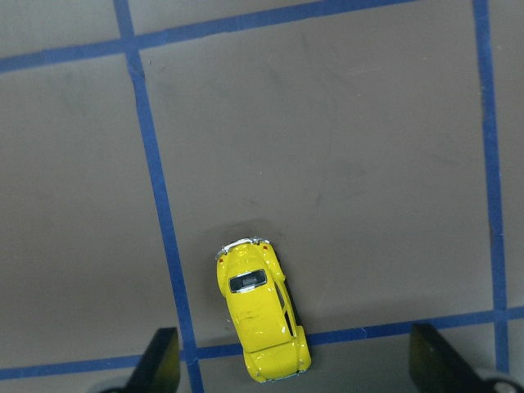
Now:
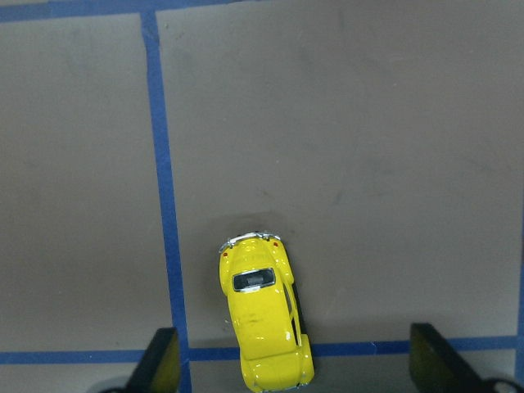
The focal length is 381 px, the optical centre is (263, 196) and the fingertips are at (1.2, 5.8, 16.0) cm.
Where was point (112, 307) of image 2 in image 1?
[124, 317]
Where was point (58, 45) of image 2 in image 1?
[54, 88]
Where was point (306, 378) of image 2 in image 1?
[304, 365]
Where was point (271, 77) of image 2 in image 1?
[247, 98]
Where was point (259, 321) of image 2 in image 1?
[255, 317]
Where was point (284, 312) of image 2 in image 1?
[277, 307]
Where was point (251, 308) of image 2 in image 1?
[247, 306]
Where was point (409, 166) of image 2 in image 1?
[380, 166]
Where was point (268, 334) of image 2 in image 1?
[265, 328]
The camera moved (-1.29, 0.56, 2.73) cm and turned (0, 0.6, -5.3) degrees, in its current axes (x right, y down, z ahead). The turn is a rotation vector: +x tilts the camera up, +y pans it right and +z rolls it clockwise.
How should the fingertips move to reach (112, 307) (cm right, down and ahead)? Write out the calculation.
Same point in image 1: (124, 317)
Lens distortion: small
With the camera's turn undone = (124, 317) rotated by (0, -0.6, 5.3) degrees = (109, 304)
Disparity in x = 109 - 112 = -3 px, too small to triangulate
Depth ≈ 26.9 cm
Right of the camera = (x - centre x) × depth / focal length = (112 - 263) × 26.9 / 381 = -10.7 cm
Down from the camera = (y - centre y) × depth / focal length = (307 - 196) × 26.9 / 381 = 7.8 cm
Offset = (right, down, depth) - fingertips = (-10.7, 7.8, 26.9) - (1.2, 5.8, 16.0) = (-11.9, 2.0, 10.9) cm
If I closed now, would that point be between the fingertips? no
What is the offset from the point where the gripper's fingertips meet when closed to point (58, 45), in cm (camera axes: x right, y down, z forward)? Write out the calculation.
Same point in image 1: (54, 88)
Lens distortion: small
With the camera's turn undone = (54, 88) rotated by (0, -0.6, 5.3) degrees = (60, 68)
Disparity in y = 68 - 45 = 23 px
Pixels from centre = 68 - 196 = -128 px
Depth = (focal length × move down - pixels from centre × move ahead) / disparity = (381 × 0.56 - (-128) × 2.73) / 23 = (213.36 - (-349.44)) / 23 = 562.8 / 23 = 24.5 cm
Right of the camera = (x - centre x) × depth / focal length = (58 - 263) × 24.5 / 381 = -13.2 cm
Down from the camera = (y - centre y) × depth / focal length = (45 - 196) × 24.5 / 381 = -9.7 cm
Offset = (right, down, depth) - fingertips = (-13.2, -9.7, 24.5) - (1.2, 5.8, 16.0) = (-14.4, -15.5, 8.5) cm
If I closed now, would that point be between the fingertips? no
